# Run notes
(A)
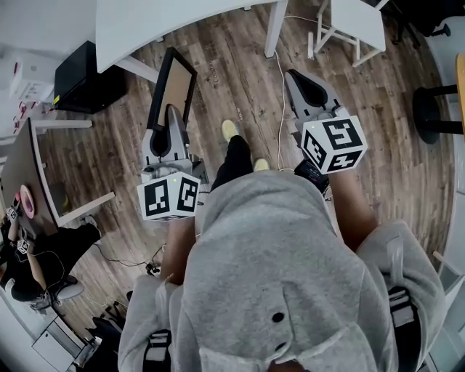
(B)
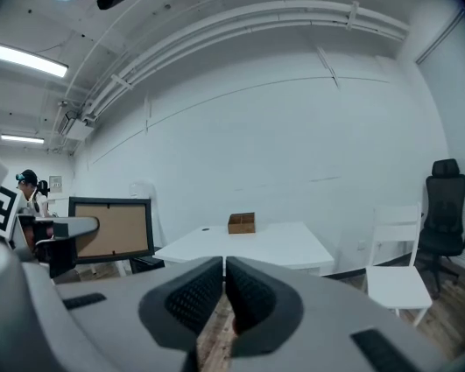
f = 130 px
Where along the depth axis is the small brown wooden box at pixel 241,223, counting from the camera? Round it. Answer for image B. Relative to the camera, the small brown wooden box at pixel 241,223 sits at a depth of 0.9 metres.
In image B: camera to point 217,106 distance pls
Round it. The camera is separated from point 217,106 by 1.4 metres.
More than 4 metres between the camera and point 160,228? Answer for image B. No.
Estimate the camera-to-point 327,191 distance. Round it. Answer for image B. Relative to the camera, point 327,191 sits at a depth of 1.1 metres.
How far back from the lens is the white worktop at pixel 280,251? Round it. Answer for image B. In camera coordinates, the white worktop at pixel 280,251 has a depth of 0.6 metres.
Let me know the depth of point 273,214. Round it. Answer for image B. Measured from the camera, point 273,214 is 1.2 metres away.
